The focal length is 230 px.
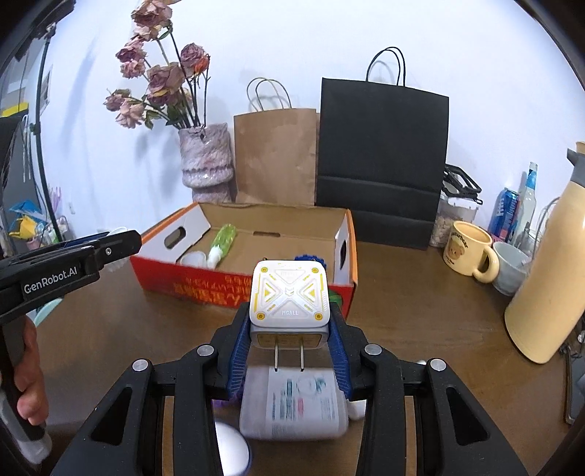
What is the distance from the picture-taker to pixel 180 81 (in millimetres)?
312

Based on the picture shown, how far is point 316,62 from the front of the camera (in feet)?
1.22

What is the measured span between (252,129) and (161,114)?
0.22 meters

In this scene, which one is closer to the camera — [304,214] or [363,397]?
[363,397]

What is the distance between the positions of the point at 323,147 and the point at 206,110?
13.85 inches

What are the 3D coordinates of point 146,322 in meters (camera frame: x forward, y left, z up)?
(0.250, 0.197, -0.102)

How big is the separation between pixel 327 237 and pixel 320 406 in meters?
0.34

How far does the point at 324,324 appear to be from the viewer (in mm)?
98

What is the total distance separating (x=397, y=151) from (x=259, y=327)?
1.270ft

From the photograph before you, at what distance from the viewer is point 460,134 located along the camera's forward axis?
0.36 m

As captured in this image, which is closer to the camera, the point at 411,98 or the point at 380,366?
the point at 380,366

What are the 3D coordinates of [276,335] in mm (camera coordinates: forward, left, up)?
(99, 6, -41)

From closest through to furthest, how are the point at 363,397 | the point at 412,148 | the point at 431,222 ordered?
the point at 363,397 → the point at 412,148 → the point at 431,222

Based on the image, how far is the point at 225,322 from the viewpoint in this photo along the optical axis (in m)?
0.26

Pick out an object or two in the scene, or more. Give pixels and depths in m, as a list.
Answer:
- white charger (289,300): 0.107 m

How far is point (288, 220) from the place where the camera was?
0.44m

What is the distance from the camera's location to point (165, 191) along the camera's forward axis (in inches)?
25.68

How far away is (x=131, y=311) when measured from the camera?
26.4 centimetres
